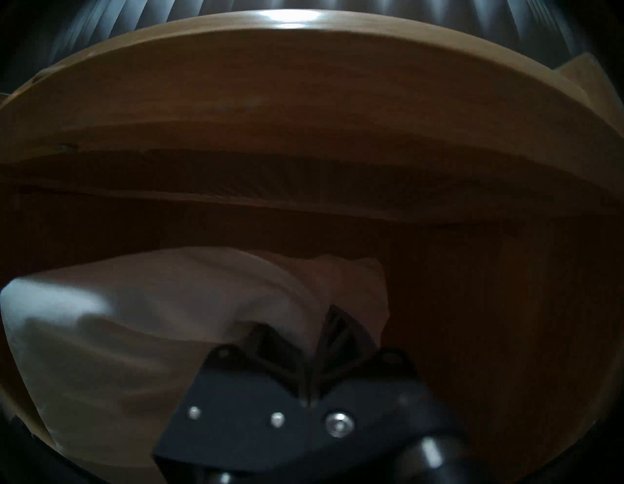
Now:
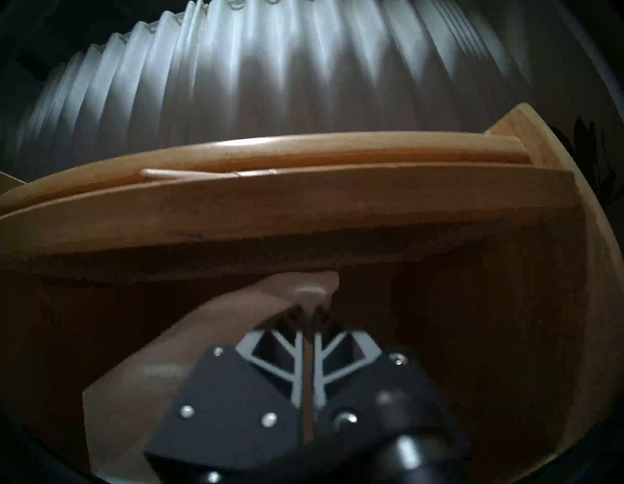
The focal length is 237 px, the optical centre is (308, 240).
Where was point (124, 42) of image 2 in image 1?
out of view
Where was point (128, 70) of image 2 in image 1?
out of view
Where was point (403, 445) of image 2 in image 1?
on the gripper
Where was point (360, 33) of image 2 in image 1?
out of view
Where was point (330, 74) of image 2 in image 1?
[388, 2]
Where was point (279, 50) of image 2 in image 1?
out of view
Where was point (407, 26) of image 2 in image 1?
out of view
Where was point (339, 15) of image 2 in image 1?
out of view
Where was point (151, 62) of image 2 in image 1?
out of view
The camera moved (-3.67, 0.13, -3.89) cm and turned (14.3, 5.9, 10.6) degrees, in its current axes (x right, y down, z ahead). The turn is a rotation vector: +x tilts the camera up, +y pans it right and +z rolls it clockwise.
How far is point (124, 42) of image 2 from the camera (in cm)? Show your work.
In image 1: out of view, so can't triangulate
Depth ≈ 123.6 cm
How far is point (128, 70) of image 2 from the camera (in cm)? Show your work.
In image 1: out of view, so can't triangulate
Depth ≈ 115.5 cm
